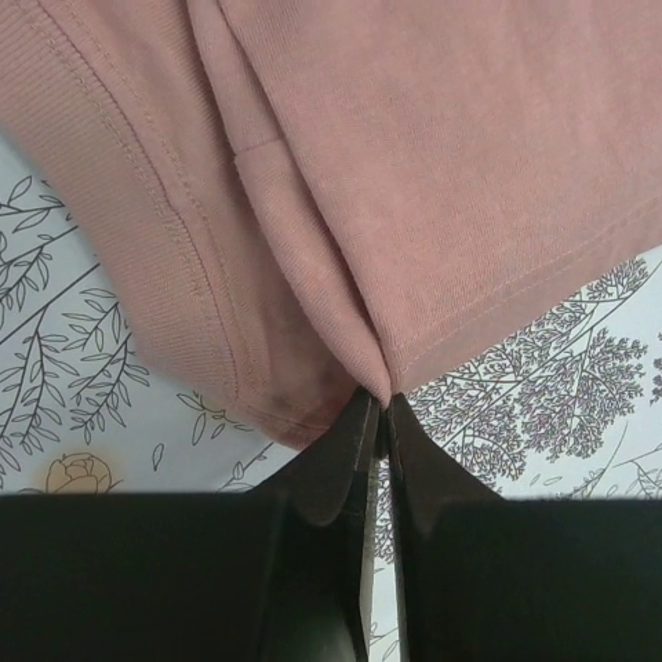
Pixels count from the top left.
What distance is the pink cloth at (327,193) from the robot's fingertips? A rough figure will do. Say it as you would aloud. Answer: six centimetres
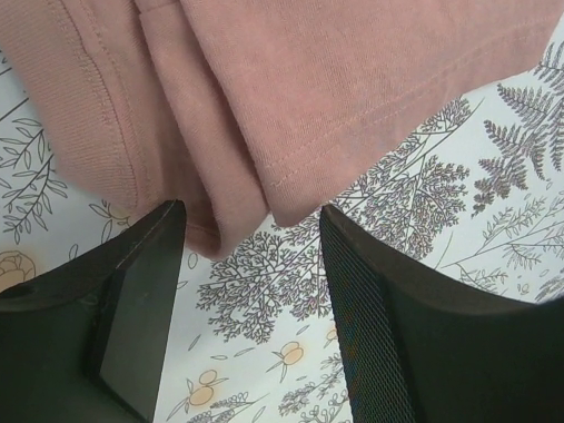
What distance is the pink cloth at (223,50) from the robot's fingertips? A rough figure will do. Say it as you would aloud. Answer: six centimetres
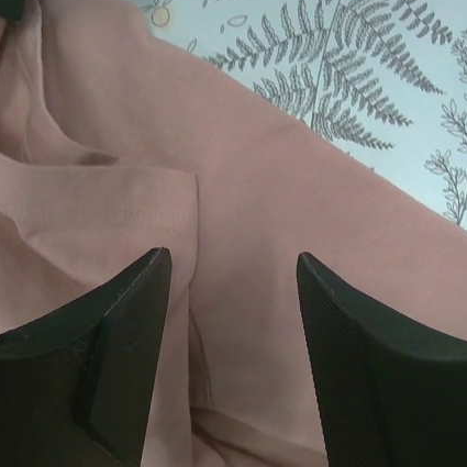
What distance is the pink cloth at (119,147) from the robot's fingertips? A rough figure will do. Say it as you would aloud. Answer: seven centimetres
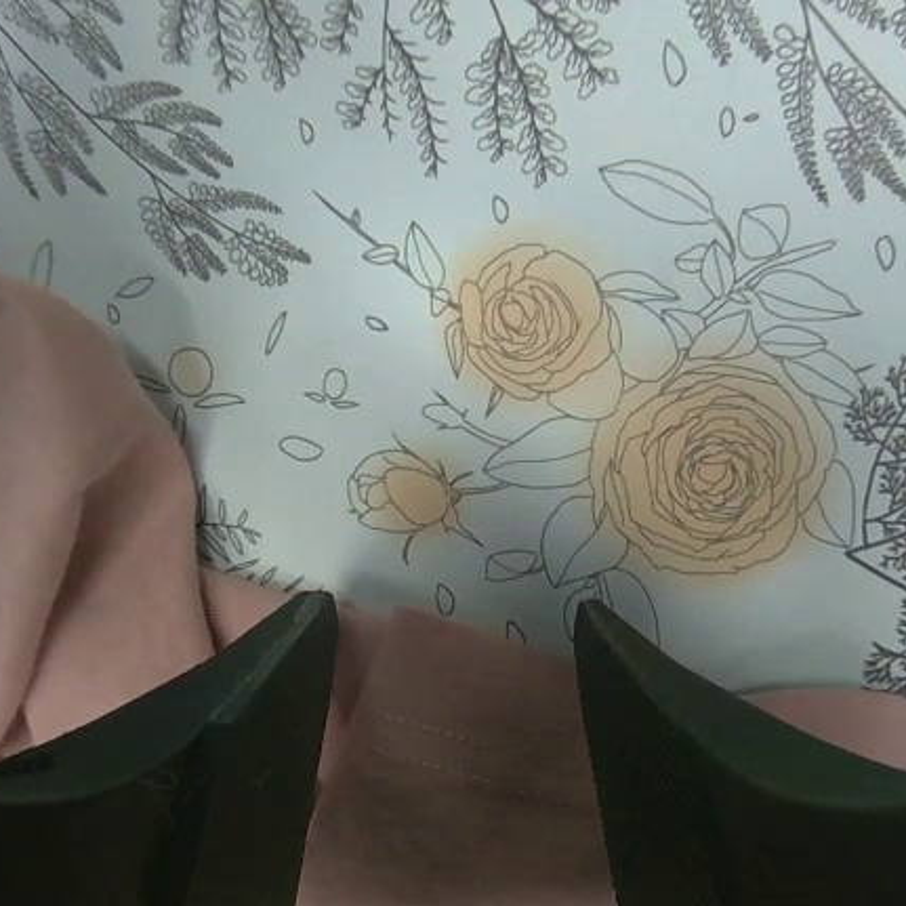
What distance is the pink cloth at (3,583) from the robot's fingertips? A rough figure will do. Say it as you would aloud. Answer: eight centimetres
